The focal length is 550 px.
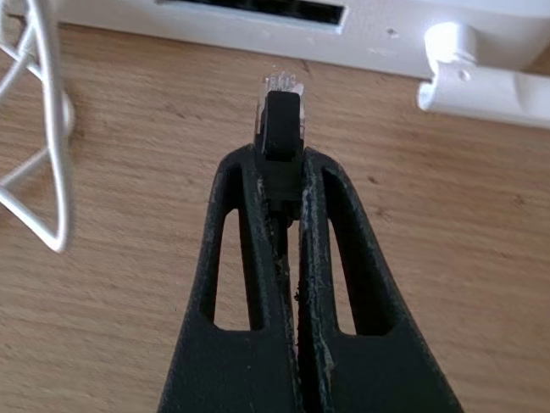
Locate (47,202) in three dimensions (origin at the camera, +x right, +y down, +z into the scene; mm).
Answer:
(-65, -1, 152)

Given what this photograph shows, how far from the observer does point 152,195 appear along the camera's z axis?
0.155 m

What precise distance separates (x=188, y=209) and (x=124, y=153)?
0.088ft

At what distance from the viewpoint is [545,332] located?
0.151 meters

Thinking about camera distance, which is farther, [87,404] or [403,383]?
[87,404]

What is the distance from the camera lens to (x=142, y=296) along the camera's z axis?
144 millimetres

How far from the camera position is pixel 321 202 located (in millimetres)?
105

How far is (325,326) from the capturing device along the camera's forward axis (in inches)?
3.24

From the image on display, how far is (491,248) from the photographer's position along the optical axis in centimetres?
16.0

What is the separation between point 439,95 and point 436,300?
0.056 meters

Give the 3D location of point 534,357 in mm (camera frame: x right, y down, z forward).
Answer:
(66, 39, 148)

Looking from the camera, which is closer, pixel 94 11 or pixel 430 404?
pixel 430 404

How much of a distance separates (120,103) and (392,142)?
8.4 centimetres

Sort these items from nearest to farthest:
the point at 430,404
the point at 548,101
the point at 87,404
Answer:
the point at 430,404 → the point at 87,404 → the point at 548,101

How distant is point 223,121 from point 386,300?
0.309 feet

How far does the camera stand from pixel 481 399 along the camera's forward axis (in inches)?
5.59

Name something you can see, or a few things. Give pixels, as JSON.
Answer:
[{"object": "ethernet cable", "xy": [279, 123]}]

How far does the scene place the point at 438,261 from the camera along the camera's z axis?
15.7cm
